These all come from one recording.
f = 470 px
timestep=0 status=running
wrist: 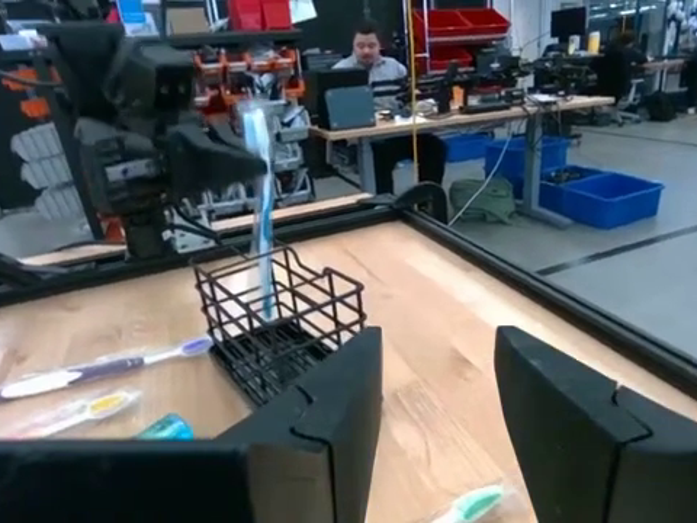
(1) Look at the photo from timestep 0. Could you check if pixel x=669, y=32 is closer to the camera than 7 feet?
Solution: nope
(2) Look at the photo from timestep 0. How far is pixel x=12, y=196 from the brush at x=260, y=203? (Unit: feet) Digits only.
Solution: 15
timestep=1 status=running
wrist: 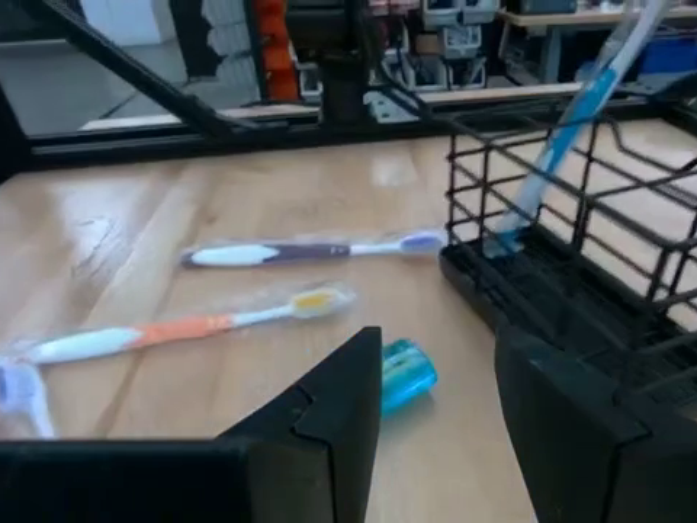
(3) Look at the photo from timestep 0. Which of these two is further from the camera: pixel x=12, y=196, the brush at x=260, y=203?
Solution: pixel x=12, y=196
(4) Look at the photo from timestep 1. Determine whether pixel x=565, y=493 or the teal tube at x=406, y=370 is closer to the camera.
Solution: pixel x=565, y=493
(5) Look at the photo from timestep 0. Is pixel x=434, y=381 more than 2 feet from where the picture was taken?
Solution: nope
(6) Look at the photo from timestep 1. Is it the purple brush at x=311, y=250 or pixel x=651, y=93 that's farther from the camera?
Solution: pixel x=651, y=93
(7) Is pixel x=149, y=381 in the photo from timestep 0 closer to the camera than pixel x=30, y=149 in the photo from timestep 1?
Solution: yep
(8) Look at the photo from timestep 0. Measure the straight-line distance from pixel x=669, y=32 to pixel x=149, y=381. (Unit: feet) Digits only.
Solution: 21
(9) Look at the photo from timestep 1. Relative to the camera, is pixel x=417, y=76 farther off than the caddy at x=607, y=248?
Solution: yep
